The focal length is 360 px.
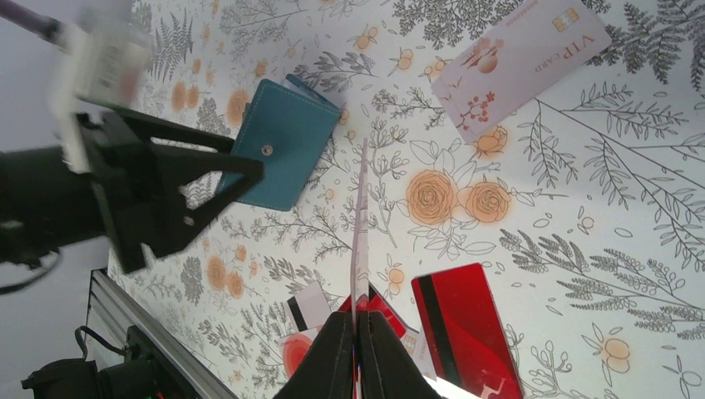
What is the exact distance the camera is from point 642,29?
7.18 inches

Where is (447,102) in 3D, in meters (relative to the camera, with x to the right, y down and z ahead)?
(0.065, -0.069, 0.247)

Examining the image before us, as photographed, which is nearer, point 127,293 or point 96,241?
point 127,293

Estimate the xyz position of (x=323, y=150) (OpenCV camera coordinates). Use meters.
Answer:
(-0.027, -0.047, 0.320)

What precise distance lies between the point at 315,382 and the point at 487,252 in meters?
0.195

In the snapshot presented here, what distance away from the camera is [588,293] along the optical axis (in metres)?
0.196

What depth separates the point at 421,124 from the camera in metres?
0.260

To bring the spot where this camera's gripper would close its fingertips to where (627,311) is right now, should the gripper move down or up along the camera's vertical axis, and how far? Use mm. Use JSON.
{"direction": "down", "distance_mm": 23}

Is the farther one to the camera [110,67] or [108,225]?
[108,225]

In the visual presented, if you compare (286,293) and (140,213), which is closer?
(140,213)

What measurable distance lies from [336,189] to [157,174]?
0.485 ft

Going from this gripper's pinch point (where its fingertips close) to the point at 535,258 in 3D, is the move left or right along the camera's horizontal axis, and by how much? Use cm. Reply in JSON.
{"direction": "right", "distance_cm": 10.7}

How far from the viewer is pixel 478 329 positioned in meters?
0.232

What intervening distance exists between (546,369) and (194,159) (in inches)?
9.40

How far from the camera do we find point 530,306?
214 millimetres

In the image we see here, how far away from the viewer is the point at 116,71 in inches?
6.73

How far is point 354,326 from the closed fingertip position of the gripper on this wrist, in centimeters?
0.9

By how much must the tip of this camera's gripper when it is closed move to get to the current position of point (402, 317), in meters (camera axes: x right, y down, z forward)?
(0.035, 0.053, 0.173)

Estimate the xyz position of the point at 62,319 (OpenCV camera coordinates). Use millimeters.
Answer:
(-556, 223, 673)

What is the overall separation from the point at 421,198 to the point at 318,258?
0.115 metres

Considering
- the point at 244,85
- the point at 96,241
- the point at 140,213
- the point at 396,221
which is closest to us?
the point at 140,213

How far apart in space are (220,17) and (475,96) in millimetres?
346

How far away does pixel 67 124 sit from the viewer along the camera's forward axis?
0.565ft

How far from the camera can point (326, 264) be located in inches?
12.45

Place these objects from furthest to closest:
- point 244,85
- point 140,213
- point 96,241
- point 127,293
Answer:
point 96,241 > point 127,293 > point 244,85 > point 140,213

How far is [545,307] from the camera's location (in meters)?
0.209

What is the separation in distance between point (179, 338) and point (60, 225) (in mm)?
354
